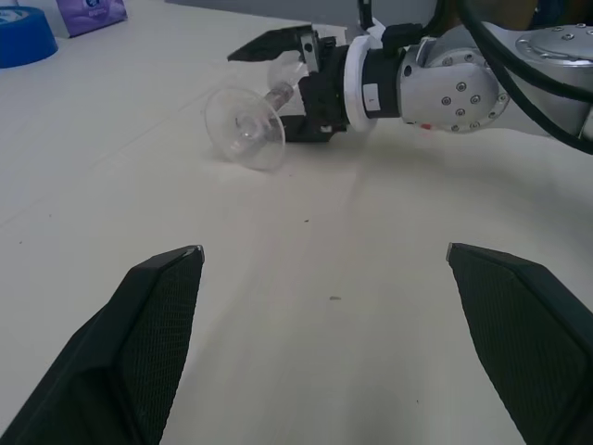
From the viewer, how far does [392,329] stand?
0.619ft

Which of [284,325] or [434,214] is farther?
[434,214]

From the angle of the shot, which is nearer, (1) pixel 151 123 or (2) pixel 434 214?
(2) pixel 434 214

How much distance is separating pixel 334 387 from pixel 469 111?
0.189 metres

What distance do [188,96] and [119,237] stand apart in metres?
0.216

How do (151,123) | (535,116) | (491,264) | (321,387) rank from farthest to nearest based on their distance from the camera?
(151,123) > (535,116) > (321,387) > (491,264)

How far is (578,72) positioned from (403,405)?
0.633 ft

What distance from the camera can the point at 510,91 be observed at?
0.681 feet

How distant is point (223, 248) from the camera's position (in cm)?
23.1

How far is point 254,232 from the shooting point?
24.3 cm

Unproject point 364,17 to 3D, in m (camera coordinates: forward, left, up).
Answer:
(0.269, -0.050, 0.154)

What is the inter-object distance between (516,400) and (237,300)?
150 mm

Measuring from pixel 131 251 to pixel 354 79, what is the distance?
18.4 centimetres

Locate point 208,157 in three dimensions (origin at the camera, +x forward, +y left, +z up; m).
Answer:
(0.308, 0.074, 0.057)

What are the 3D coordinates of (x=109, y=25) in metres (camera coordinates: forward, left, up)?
(0.593, 0.306, 0.327)

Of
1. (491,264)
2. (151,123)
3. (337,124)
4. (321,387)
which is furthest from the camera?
(151,123)

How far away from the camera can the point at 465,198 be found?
267 millimetres

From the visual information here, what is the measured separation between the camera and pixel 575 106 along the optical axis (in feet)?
0.670

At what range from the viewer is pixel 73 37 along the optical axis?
1.798ft

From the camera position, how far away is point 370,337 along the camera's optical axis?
0.607 feet

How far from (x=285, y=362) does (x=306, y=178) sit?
0.493ft

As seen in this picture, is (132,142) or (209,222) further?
(132,142)

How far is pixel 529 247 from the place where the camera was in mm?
231
